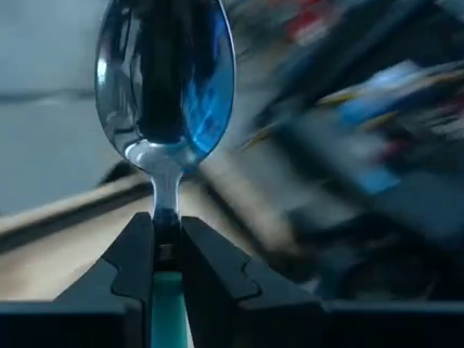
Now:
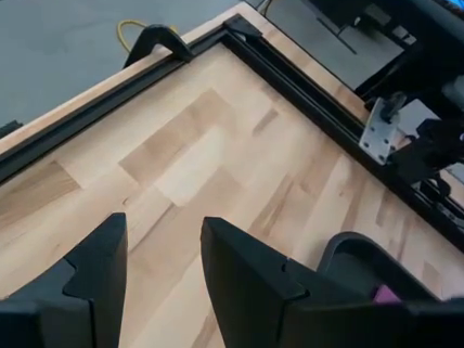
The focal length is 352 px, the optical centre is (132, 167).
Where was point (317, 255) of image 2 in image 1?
out of view
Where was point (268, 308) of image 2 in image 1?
on the gripper
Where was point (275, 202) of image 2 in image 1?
hidden
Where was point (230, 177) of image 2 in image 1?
hidden
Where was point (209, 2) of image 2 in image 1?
hidden
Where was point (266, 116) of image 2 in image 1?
hidden
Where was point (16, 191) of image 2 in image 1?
out of view
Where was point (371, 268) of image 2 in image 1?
out of view
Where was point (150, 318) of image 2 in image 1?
out of view
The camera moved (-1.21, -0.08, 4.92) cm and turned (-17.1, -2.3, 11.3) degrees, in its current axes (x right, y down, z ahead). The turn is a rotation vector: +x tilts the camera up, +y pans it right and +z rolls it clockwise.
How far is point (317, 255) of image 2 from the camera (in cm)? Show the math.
Same point in image 1: out of view, so can't triangulate
Depth by eye ≈ 43.1 cm
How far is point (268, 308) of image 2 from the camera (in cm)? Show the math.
Same point in image 1: it moves with the camera, so can't triangulate
Depth by eye ≈ 6.4 cm
